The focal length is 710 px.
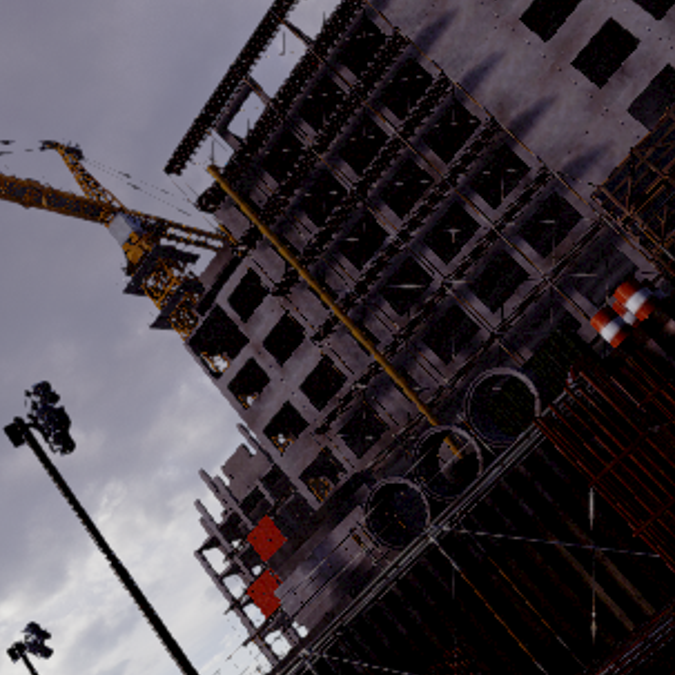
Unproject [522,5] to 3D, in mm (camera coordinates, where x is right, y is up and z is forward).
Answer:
(10127, 17617, 39293)

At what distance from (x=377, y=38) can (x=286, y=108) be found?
7286mm

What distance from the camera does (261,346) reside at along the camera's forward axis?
154ft

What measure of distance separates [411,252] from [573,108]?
38.1 ft

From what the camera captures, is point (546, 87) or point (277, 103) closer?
point (546, 87)

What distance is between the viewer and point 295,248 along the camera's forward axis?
165 ft

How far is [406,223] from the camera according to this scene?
40.2 metres

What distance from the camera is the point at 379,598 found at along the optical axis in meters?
15.2

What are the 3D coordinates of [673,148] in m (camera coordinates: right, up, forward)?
(6.60, 3.67, 13.66)

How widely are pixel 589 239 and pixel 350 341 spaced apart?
1522 cm

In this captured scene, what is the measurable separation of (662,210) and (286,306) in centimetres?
3383

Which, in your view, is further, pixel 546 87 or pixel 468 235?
pixel 468 235

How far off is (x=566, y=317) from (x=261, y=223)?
19.8m

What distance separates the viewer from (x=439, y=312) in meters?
40.7

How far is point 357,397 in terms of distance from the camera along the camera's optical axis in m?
42.9

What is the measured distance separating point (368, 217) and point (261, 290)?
410 inches

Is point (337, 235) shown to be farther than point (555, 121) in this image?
Yes

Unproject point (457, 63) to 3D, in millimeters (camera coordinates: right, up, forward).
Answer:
(6951, 15115, 41033)

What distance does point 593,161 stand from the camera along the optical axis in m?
36.7

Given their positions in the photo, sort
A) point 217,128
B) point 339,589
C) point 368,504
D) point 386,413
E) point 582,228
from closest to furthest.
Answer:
point 368,504 → point 339,589 → point 582,228 → point 386,413 → point 217,128

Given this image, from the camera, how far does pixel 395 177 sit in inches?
1689

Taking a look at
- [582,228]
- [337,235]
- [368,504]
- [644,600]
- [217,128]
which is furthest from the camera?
[217,128]

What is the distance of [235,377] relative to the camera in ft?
158
